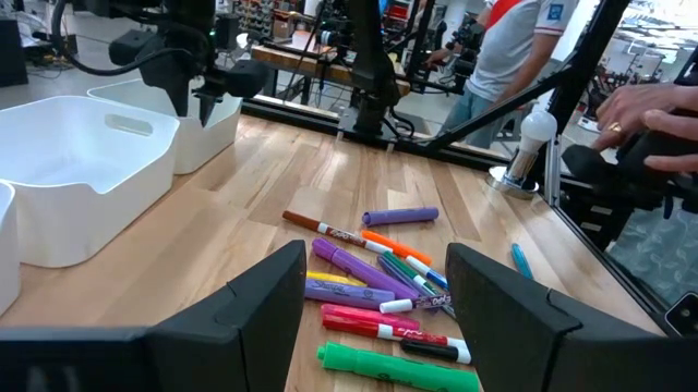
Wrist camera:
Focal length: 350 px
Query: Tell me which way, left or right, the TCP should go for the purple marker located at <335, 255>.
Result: left
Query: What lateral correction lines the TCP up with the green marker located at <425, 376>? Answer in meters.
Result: 0.044 to the right
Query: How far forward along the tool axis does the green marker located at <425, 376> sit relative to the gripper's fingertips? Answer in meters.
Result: 0.099
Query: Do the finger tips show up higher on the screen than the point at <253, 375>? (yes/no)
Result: yes
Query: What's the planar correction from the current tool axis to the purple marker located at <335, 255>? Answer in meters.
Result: 0.027 to the left, 0.123 down
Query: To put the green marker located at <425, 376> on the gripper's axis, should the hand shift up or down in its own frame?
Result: down
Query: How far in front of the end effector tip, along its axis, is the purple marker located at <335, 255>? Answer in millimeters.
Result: 226
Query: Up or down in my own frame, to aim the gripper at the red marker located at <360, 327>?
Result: down
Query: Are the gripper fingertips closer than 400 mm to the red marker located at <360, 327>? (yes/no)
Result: yes
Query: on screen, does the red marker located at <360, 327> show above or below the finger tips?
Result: below
